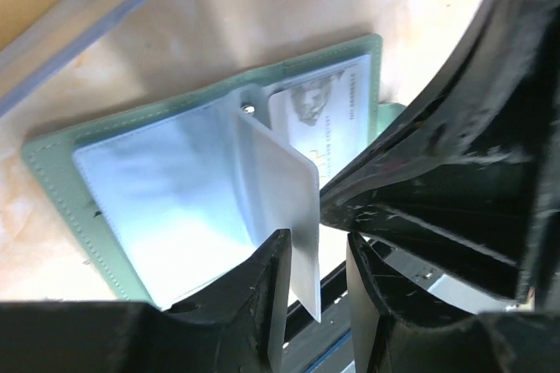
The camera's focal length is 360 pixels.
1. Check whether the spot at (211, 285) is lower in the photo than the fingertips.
Yes.
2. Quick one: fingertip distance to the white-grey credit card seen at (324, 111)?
0.066 m in a straight line.
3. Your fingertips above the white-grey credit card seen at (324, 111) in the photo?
No.
